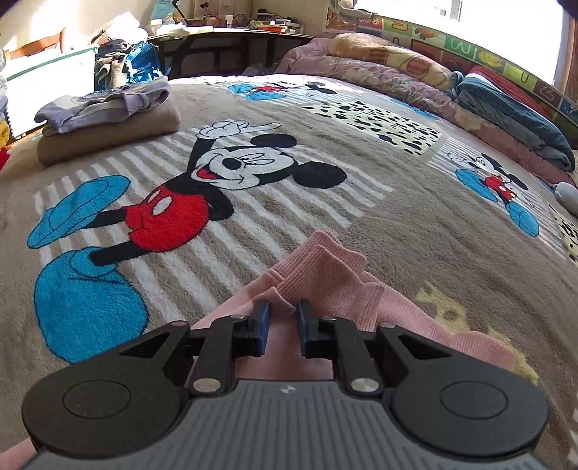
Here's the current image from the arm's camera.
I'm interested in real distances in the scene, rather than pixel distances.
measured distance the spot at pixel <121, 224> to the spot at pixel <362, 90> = 93.7cm
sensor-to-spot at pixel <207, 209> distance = 22.1cm
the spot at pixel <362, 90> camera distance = 83.6cm
